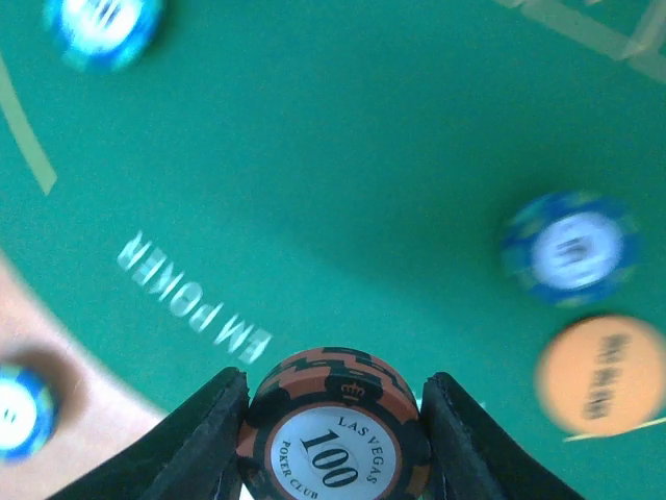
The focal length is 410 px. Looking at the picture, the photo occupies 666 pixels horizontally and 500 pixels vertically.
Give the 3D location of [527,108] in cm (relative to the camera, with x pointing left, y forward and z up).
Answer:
(-7.4, 15.5, 5.4)

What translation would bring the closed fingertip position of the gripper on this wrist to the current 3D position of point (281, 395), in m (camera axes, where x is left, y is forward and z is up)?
(0.012, -0.013, 0.004)

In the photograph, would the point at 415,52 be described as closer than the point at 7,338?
Yes

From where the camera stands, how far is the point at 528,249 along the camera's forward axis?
0.487 feet

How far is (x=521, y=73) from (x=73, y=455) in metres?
0.247

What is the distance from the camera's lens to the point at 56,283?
169 millimetres

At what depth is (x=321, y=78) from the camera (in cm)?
15.7

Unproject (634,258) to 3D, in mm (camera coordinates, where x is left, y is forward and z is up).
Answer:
(-109, 146, -3)

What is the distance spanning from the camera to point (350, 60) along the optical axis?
15.5 centimetres

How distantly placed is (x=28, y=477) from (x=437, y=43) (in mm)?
253

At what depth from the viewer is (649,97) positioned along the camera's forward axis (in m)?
0.153

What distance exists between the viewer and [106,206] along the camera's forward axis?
16.5 centimetres

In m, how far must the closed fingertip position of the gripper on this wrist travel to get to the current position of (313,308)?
0.072

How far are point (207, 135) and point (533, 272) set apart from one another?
0.135 metres

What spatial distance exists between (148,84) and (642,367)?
0.226 m

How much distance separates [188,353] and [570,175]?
0.170 m

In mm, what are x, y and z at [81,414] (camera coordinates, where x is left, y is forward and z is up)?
(111, 177, -72)

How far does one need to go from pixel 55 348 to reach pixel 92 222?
58mm

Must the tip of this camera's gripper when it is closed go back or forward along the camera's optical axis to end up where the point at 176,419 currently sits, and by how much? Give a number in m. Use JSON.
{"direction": "back", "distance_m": 0.030}

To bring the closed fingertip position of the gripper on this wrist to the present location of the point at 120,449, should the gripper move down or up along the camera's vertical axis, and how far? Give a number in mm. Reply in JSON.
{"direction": "down", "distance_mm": 54}

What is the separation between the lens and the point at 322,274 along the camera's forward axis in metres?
0.165

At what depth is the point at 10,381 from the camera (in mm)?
162

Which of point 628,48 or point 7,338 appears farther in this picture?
point 7,338

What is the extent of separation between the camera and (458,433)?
0.068 meters
